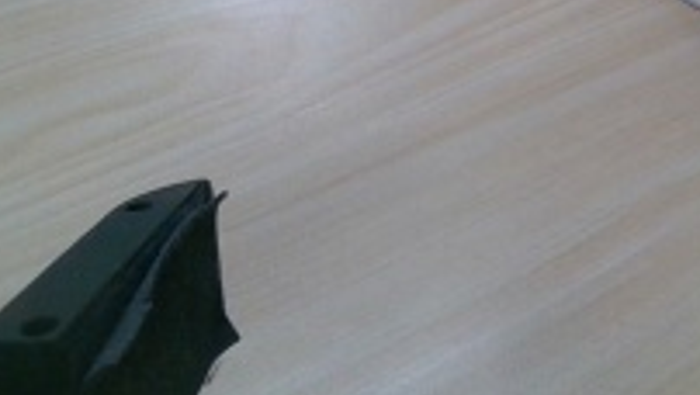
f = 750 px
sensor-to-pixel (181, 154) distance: 20 cm
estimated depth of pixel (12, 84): 22 cm
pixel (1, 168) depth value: 20 cm
